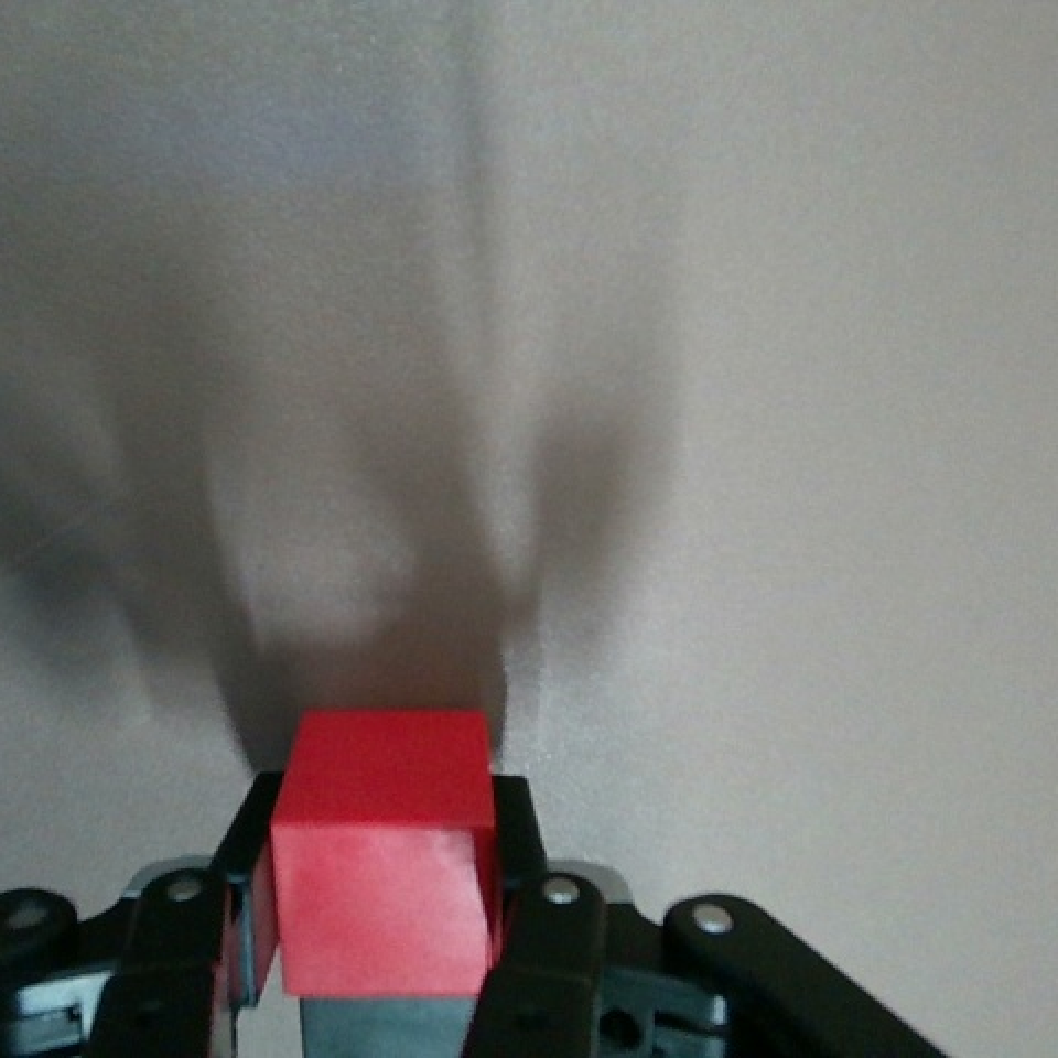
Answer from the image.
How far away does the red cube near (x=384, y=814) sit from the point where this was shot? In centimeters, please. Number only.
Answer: 13.5
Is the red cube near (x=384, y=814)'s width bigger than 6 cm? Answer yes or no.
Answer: No.
